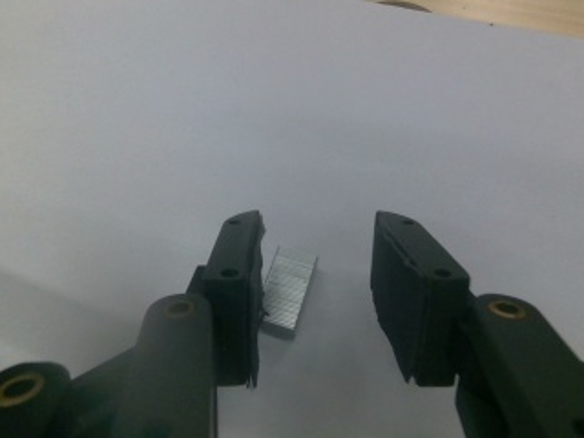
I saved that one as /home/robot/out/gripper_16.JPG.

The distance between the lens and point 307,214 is 5 in.
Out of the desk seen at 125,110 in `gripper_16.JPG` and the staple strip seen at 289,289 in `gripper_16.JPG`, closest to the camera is the staple strip.
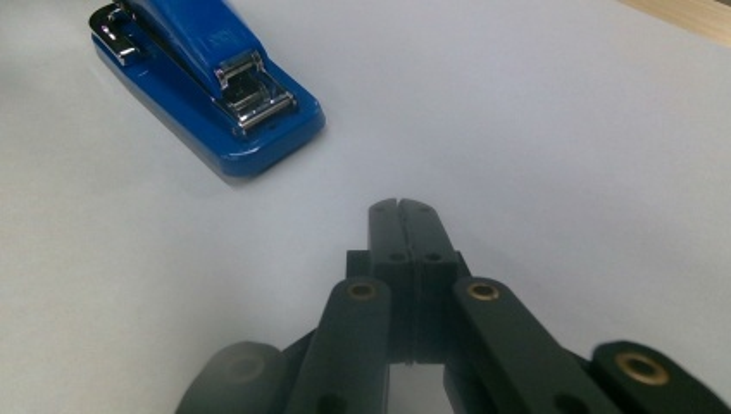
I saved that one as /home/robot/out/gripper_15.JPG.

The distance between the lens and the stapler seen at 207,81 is 6 in.
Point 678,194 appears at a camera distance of 6 in.
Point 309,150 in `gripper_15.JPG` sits 6 in from the camera.
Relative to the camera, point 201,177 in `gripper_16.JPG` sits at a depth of 6 in.
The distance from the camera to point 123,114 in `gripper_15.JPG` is 7 in.
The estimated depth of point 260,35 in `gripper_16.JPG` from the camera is 8 in.
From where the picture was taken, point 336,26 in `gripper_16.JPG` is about 8 in away.
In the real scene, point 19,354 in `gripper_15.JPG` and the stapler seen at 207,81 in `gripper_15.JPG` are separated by 4 in, point to point.
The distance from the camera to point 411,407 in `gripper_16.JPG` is 4 in.
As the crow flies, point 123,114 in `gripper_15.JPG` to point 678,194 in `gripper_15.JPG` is 9 in.
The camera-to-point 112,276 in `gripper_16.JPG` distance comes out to 5 in.
